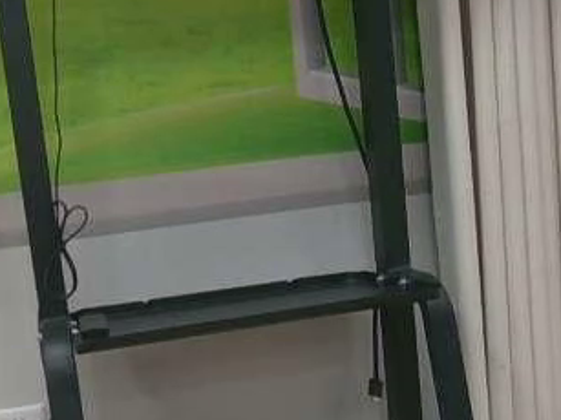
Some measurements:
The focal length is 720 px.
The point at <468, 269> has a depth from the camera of 44.4 in.
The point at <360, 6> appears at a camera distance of 43.6 in.
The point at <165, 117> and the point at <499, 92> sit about 19.6 in from each other.
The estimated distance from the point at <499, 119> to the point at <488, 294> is 10.2 in.
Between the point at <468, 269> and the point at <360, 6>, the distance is 16.6 in.
